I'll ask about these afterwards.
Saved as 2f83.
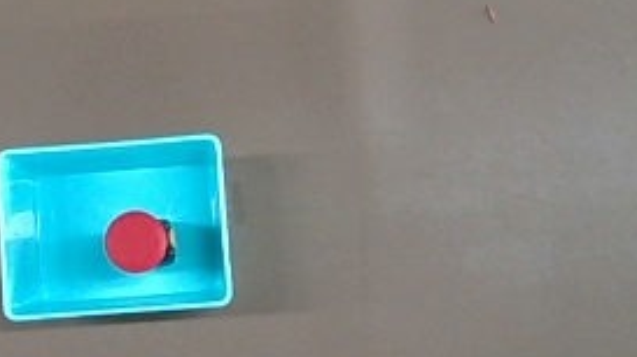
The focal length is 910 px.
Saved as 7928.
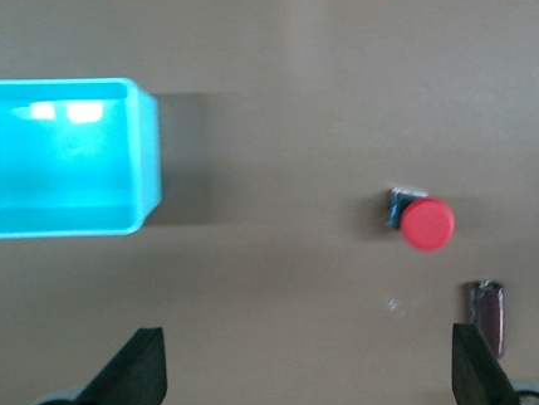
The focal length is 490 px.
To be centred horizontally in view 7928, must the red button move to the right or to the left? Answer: left
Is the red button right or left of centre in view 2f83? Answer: left
